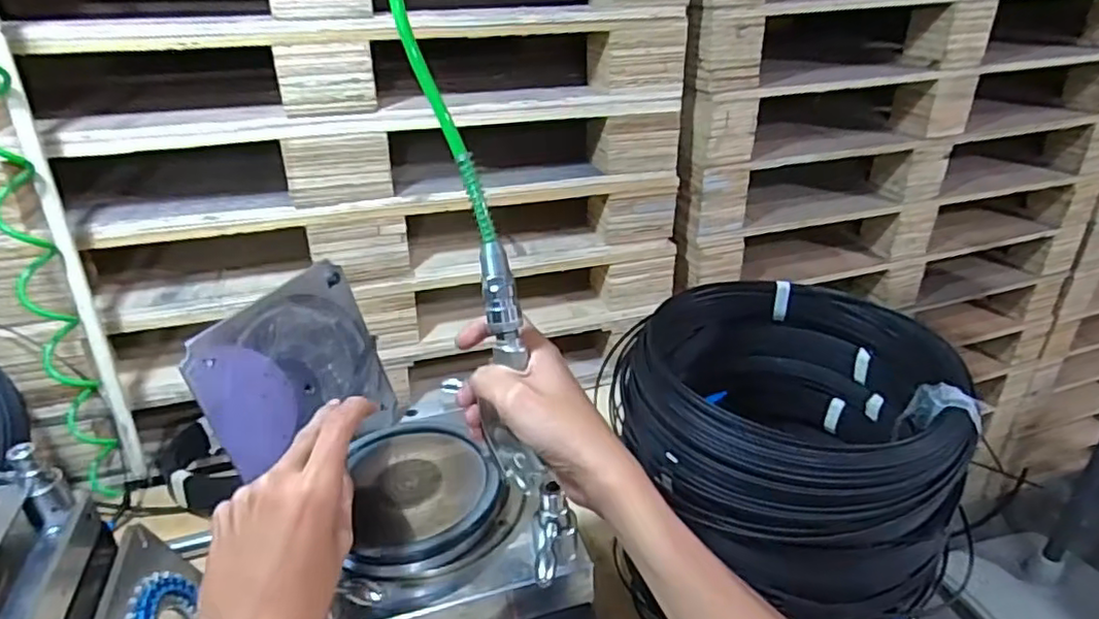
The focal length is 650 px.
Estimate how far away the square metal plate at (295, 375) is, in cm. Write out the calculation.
Opposite edges: (205, 420), (375, 337)
Real size ~ 15.8 cm
Apparent size = sqrt((375 - 205)**2 + (420 - 337)**2) = 189 px
Depth = focal length * real size / apparent size = 650 * 15.8 / 189 = 54.3 cm
